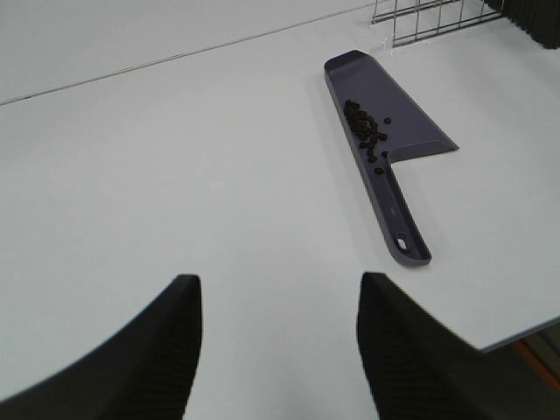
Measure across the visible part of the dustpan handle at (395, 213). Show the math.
Physical size ≈ 3.2 cm
Opposite edges: (378, 220), (408, 208)
Apparent size = sqrt((408 - 378)^2 + (220 - 208)^2) = 32 px
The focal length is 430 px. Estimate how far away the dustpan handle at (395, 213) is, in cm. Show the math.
Depth = focal length * physical size / apparent size = 430 * 3.2 / 32 = 43.0 cm
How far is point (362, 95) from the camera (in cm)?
58.4
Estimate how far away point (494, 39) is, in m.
0.641
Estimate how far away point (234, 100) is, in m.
0.614
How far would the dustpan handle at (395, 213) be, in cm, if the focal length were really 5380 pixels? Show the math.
Depth = focal length * physical size / apparent size = 5380 * 3.2 / 32 = 538.0 cm
